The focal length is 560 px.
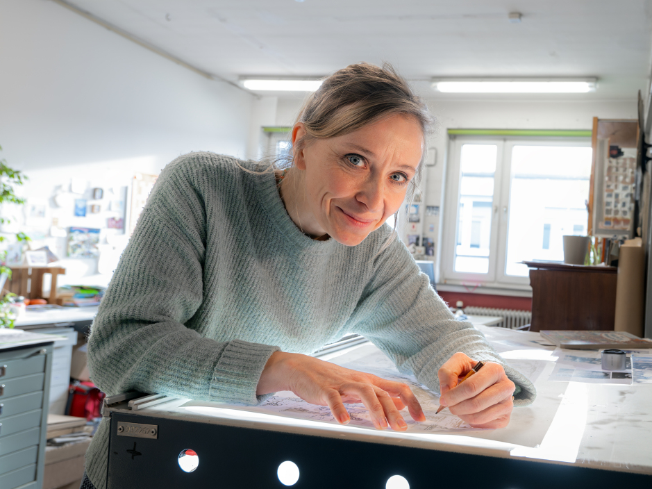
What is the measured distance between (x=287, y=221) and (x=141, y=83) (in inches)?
173

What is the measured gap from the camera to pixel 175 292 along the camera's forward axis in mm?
796

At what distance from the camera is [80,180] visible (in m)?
4.24

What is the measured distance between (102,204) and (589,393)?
4270 mm

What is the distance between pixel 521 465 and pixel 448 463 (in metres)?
0.07

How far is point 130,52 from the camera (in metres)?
4.74

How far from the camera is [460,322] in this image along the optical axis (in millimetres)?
1039

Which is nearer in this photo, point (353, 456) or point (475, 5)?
point (353, 456)

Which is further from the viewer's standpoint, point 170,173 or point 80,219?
point 80,219

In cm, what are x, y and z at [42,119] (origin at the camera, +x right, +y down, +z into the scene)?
(-196, -87, 391)

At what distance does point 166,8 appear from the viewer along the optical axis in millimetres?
4130

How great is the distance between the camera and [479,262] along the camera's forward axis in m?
6.10

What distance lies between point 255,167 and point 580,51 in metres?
4.19

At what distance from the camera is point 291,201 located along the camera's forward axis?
1004 mm

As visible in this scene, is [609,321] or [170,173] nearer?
[170,173]

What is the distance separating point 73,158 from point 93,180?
0.25 meters

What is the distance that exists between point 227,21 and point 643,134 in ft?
9.89

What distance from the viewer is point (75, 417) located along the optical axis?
307 cm

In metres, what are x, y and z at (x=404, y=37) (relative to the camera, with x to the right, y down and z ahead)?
(0.62, -1.63, 4.40)

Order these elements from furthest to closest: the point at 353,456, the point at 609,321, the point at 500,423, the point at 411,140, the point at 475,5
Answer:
1. the point at 475,5
2. the point at 609,321
3. the point at 411,140
4. the point at 500,423
5. the point at 353,456

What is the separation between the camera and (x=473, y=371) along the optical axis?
29.8 inches

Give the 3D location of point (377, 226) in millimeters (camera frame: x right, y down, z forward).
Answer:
(84, -30, 915)

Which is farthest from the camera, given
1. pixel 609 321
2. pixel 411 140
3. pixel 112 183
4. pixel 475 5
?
pixel 112 183
